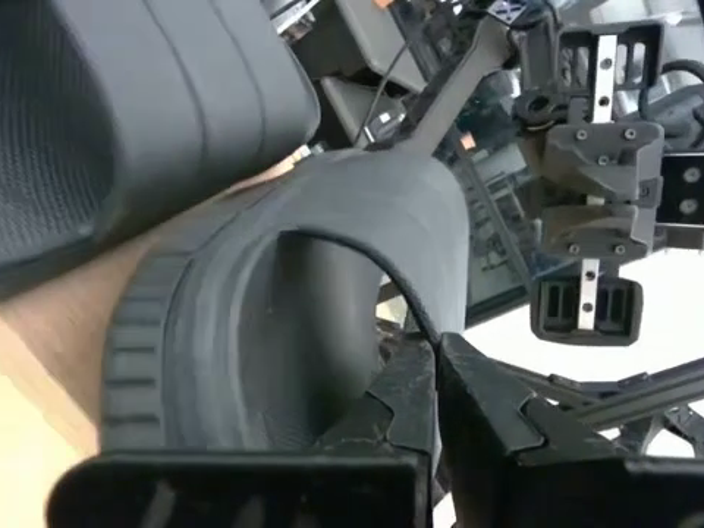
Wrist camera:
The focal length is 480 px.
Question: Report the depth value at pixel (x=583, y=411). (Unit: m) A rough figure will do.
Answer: About 0.55 m

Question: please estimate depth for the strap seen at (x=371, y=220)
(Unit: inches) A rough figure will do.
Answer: About 5 in

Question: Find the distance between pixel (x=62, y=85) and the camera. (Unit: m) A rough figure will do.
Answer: About 0.09 m

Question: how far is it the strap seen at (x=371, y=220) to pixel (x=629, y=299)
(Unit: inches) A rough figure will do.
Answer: About 10 in

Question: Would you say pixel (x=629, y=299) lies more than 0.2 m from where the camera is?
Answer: Yes

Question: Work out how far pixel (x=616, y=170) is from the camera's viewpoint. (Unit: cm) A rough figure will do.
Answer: About 26 cm

